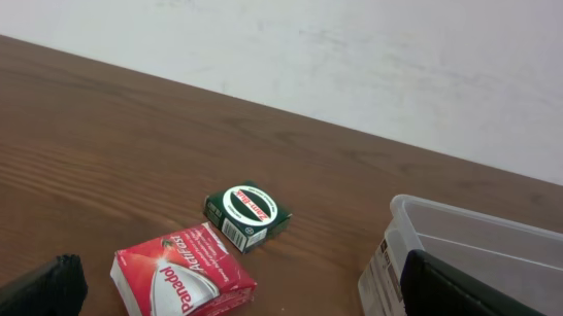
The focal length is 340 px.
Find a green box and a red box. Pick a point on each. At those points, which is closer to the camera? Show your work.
Green box: at (243, 211), depth ~ 32.5 cm
Red box: at (184, 282), depth ~ 23.1 cm
Comparison: 23.1 < 32.5
Closer to the camera: red box
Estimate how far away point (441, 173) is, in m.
0.57
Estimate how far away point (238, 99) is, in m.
0.61
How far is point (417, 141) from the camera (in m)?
0.61
